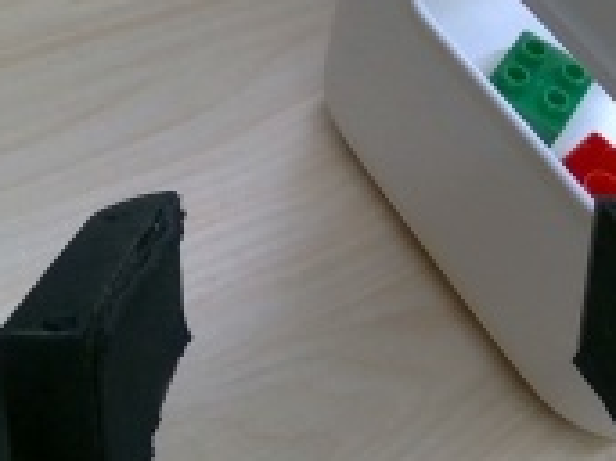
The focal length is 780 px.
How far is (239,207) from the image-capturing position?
260 millimetres

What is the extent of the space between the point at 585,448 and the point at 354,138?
0.396ft

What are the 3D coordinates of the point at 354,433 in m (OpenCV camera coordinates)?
(0.014, 0.059, 0.227)

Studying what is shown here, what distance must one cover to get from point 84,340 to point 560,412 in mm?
187

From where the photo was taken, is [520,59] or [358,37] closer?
[358,37]

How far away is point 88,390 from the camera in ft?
0.235

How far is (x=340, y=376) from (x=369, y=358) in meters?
0.011

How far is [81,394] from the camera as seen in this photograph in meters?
0.072

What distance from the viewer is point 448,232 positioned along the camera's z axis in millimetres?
231

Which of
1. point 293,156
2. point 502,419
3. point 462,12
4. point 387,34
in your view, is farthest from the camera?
point 462,12

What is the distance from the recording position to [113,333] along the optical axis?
0.245 ft

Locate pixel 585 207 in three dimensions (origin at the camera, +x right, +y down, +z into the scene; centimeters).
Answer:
(6.2, -0.5, 17.2)

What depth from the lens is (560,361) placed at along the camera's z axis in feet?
0.695

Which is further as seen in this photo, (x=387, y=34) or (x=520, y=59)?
(x=520, y=59)

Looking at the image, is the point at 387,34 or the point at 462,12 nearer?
the point at 387,34

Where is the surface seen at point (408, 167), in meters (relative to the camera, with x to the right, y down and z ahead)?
(0.030, -0.019, 0.235)

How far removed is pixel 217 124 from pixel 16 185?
0.231 feet

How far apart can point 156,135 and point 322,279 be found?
0.253ft

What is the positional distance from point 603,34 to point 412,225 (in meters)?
0.111

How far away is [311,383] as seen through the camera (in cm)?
23.3

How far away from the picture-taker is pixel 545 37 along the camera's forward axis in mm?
314

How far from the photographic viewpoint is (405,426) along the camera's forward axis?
0.230m

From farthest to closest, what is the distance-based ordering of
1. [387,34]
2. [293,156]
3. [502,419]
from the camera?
[293,156] > [502,419] > [387,34]
